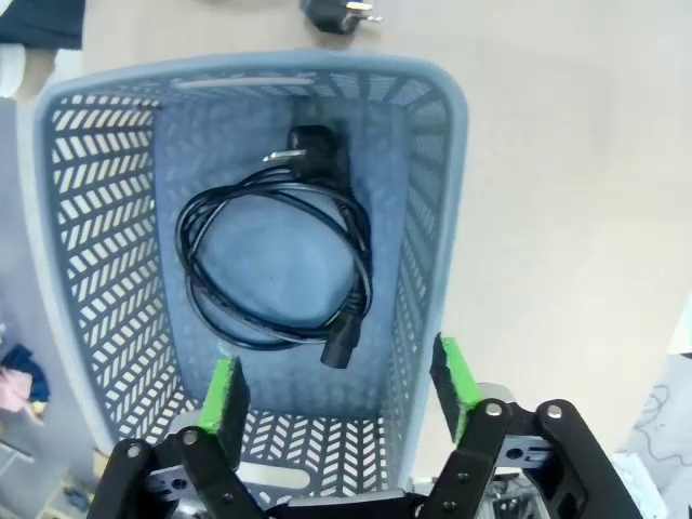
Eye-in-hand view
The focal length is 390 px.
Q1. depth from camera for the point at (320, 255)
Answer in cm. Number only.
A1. 30.8

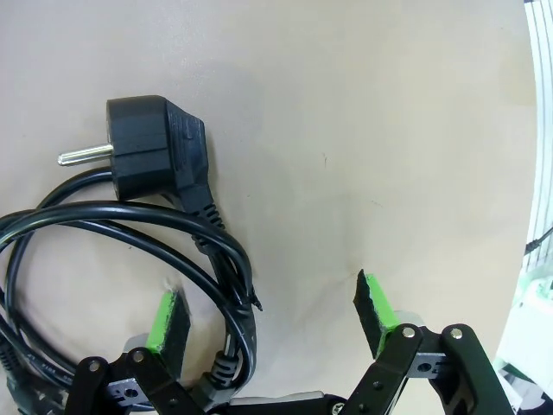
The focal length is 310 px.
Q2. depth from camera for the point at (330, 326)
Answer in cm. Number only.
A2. 16.9

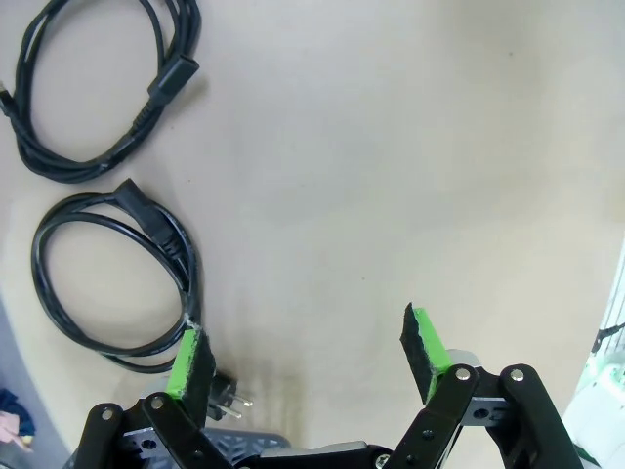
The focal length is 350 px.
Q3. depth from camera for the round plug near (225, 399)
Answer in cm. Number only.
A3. 24.8

